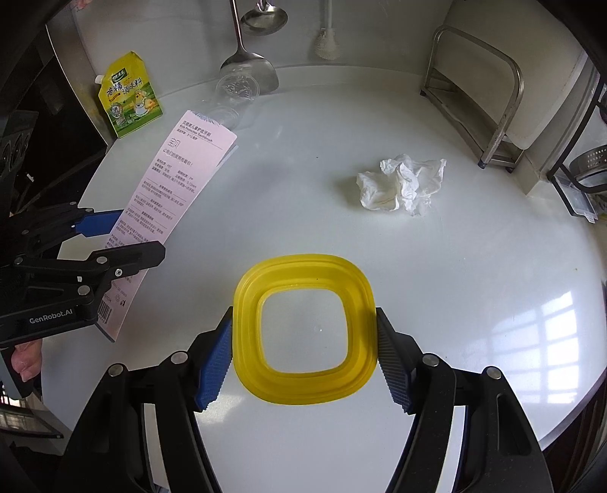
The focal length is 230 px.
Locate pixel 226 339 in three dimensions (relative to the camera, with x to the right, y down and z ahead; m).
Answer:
(-0.034, 0.035, 0.091)

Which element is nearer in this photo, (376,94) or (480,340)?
(480,340)

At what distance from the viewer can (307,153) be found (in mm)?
254

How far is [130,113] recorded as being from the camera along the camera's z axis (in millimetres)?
311

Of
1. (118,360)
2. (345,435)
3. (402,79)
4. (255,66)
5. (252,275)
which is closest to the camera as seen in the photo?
(252,275)

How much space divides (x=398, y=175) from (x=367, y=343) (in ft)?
0.492

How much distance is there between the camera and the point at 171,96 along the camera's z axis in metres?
0.327

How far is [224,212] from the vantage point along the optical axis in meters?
0.222

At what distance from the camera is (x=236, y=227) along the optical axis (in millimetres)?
214

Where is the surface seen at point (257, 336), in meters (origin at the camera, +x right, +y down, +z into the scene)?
(-0.022, 0.036, 0.102)

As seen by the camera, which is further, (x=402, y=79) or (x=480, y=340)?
(x=402, y=79)

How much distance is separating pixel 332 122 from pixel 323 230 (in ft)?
0.592

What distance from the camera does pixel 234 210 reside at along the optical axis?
223 mm

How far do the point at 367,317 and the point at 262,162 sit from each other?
221mm

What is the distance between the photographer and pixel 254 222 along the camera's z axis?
0.706ft

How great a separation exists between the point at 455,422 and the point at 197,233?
29.5 cm

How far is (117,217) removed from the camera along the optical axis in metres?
0.140

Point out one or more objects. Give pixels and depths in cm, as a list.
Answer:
- yellow lid [304,330]: 17.1 cm
